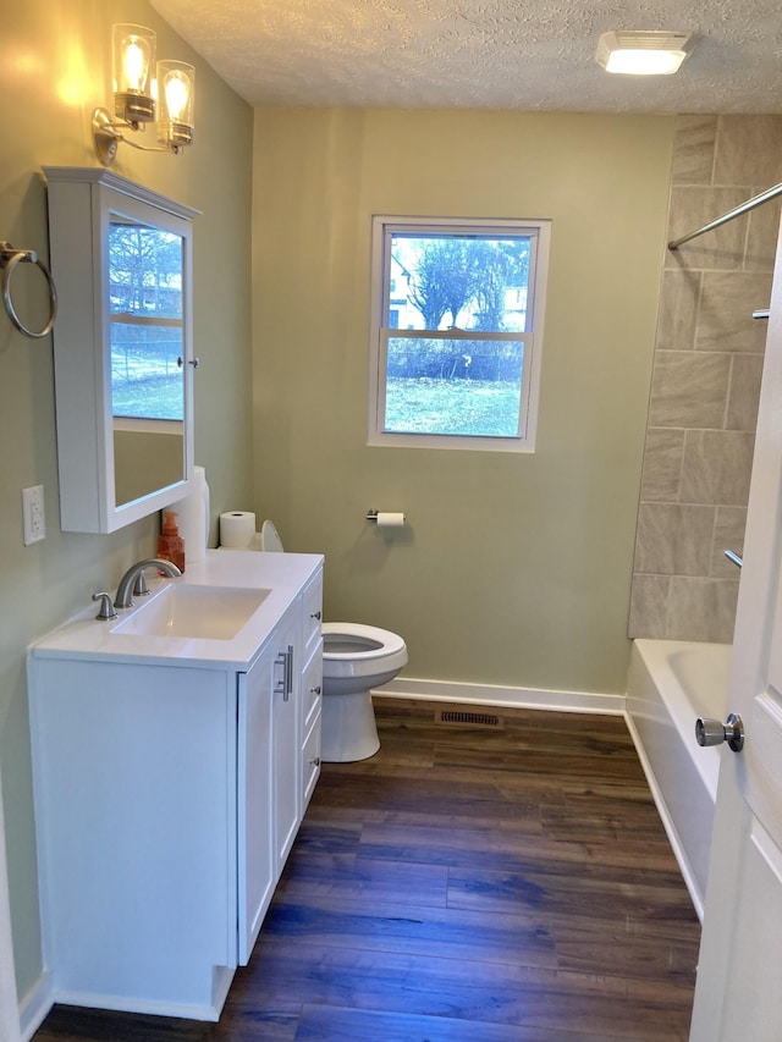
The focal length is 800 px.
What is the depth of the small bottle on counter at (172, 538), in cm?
240.0
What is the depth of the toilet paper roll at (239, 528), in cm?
302.1
